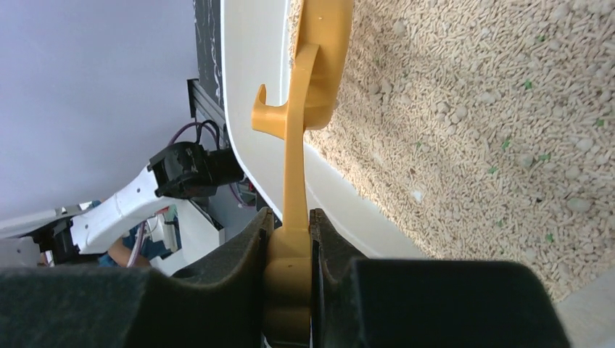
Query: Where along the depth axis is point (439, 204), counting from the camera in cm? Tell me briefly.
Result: 23.1 centimeters, roughly.
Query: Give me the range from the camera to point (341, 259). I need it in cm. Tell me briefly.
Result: Roughly 8.2 centimeters.
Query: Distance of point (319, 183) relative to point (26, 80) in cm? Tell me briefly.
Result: Roughly 61.8 centimeters in a straight line.
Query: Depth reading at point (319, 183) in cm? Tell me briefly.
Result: It's 33.4 centimeters away.
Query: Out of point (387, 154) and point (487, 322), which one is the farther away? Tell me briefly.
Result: Point (387, 154), by depth.
